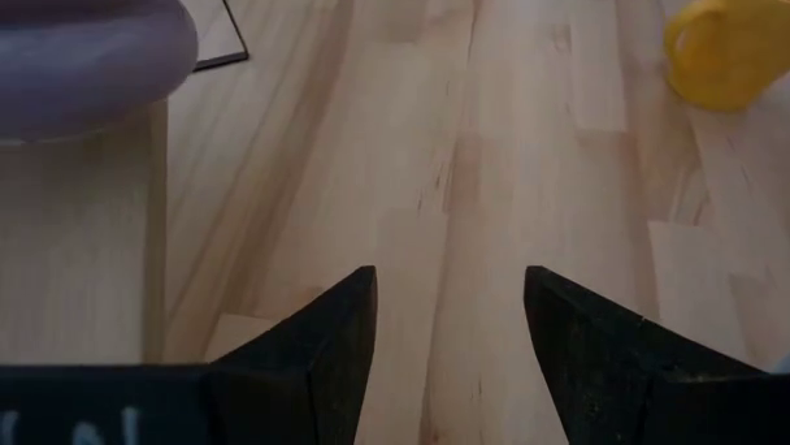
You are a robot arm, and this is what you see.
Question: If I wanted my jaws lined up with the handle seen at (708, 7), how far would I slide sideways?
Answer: About 0.183 m right, I think.

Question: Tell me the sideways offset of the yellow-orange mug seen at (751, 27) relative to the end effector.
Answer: About 0.210 m right, I think.

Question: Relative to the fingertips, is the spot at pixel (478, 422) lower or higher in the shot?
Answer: The spot at pixel (478, 422) is lower in the shot.

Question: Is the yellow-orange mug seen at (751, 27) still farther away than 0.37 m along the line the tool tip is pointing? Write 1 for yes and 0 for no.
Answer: 0

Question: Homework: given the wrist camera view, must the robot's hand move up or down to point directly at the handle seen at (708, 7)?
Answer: Up, as the camera sees it.

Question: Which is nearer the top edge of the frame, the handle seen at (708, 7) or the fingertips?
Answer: The handle seen at (708, 7) is nearer the top of the frame than the fingertips.

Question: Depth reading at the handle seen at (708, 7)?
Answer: Close to 0.279 m.

